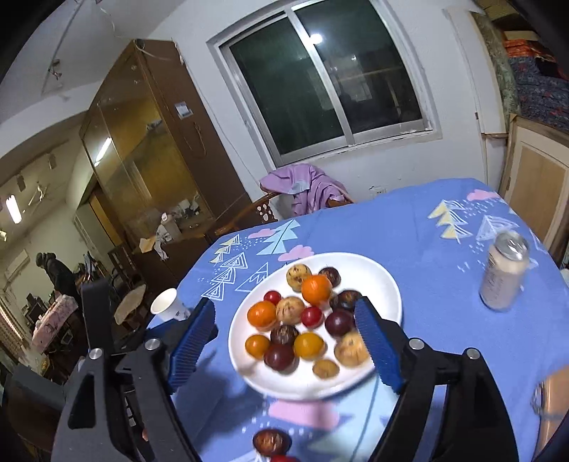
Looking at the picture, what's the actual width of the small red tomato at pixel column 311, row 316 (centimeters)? approx. 3.1 cm
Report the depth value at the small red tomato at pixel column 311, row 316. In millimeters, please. approx. 289 mm
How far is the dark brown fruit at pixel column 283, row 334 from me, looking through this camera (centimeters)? approx. 28.0 cm
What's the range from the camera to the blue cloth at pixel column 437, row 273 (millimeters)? approx. 281 mm
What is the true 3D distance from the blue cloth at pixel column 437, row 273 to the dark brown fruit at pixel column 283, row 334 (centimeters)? approx. 25.3 cm
